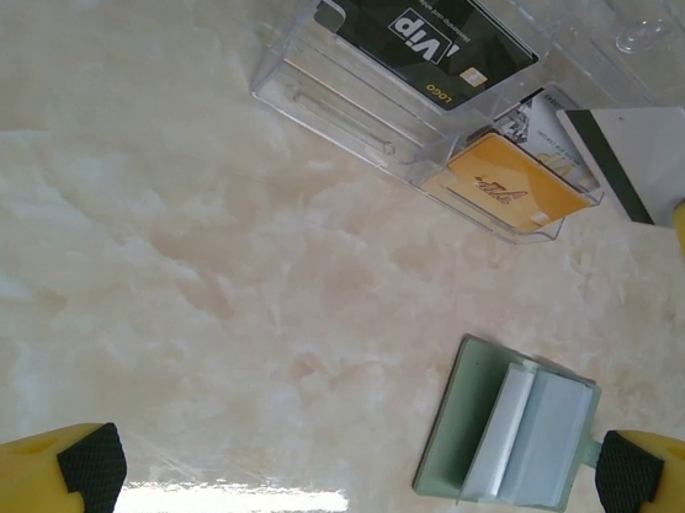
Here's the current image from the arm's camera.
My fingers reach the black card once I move 23 millimetres right, 78 millimetres up and 162 millimetres forward.
